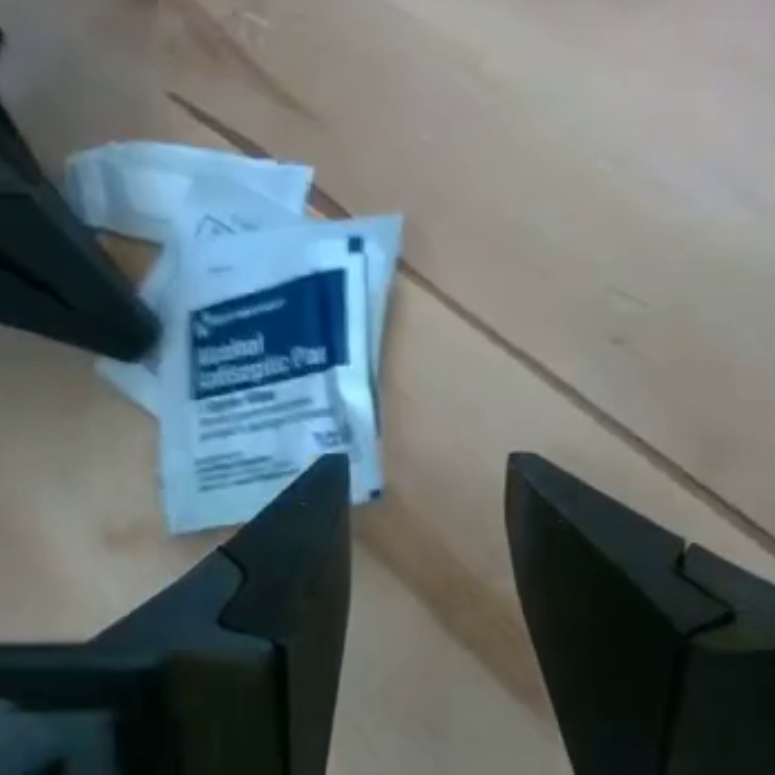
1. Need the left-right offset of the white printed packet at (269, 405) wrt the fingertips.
left by 0.031 meters
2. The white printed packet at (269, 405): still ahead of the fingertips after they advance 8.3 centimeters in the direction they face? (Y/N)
N
